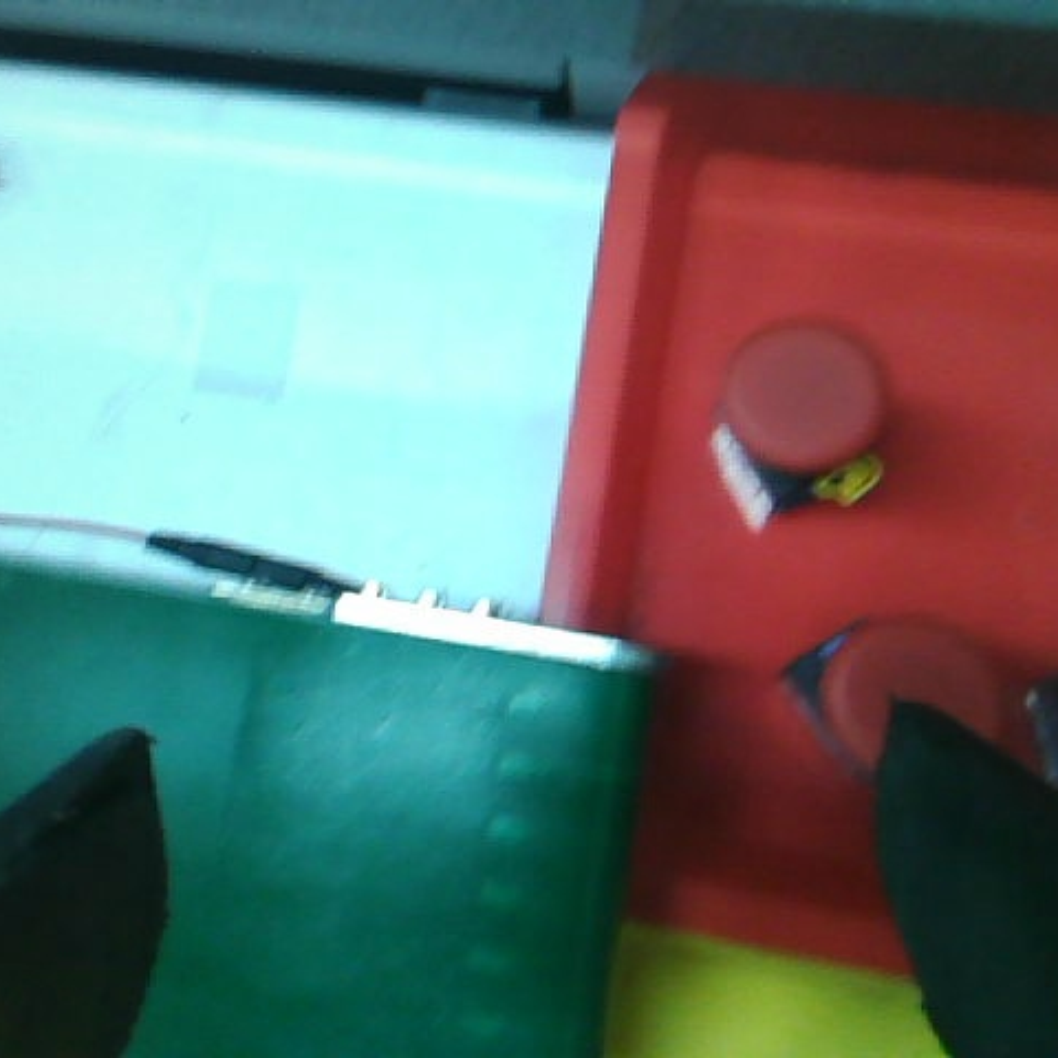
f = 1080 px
Looking at the red button located at (807, 402), how wide is it in centimeters?
3.5 cm
How far does the red tray located at (1023, 263) lie from the point of view of this shot in centimeters?
32.1 cm
